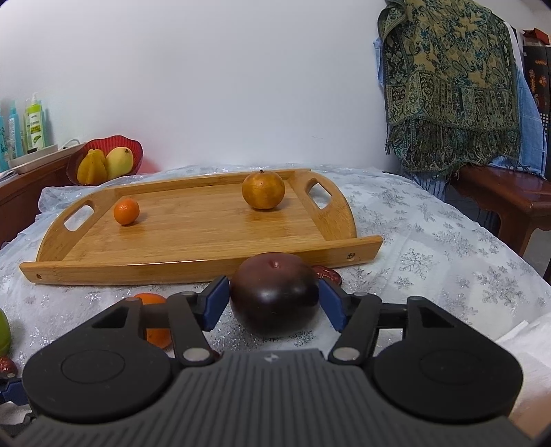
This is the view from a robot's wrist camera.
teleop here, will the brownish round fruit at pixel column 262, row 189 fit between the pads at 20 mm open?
No

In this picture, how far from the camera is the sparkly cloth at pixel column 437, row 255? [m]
It's about 0.236 m away.

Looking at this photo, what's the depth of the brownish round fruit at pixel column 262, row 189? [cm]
About 30.3 cm.

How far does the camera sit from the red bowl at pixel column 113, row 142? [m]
Looks like 0.625 m.

